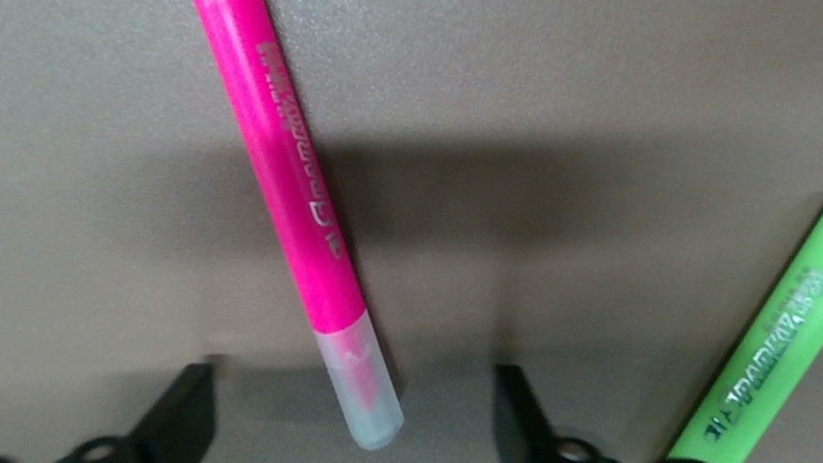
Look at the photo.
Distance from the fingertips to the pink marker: 6.5 centimetres.
